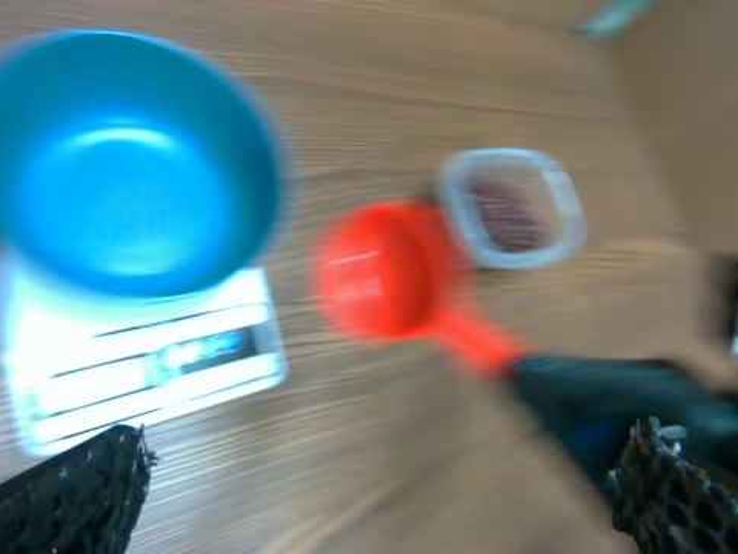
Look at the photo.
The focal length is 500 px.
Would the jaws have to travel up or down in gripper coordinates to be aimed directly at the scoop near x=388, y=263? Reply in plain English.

In the end effector's frame, pointing straight at the scoop near x=388, y=263 requires the gripper to move down.

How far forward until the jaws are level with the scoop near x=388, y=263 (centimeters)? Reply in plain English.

To be level with the scoop near x=388, y=263, the gripper must still advance 15.2 centimeters.

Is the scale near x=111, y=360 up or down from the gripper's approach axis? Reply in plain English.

In the gripper frame, the vertical direction toward the scale near x=111, y=360 is down.

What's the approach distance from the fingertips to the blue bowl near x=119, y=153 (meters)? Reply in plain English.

The gripper's remaining advance to be level with the blue bowl near x=119, y=153 is 0.264 meters.

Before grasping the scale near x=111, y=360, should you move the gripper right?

No

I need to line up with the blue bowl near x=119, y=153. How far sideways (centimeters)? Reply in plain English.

With respect to the gripper tips, the lateral displacement of the blue bowl near x=119, y=153 is 18.3 centimeters left.

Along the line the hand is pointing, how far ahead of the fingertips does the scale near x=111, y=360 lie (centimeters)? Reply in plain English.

For the fingertips to be even with the scale near x=111, y=360, the arm must advance 18.4 centimeters.

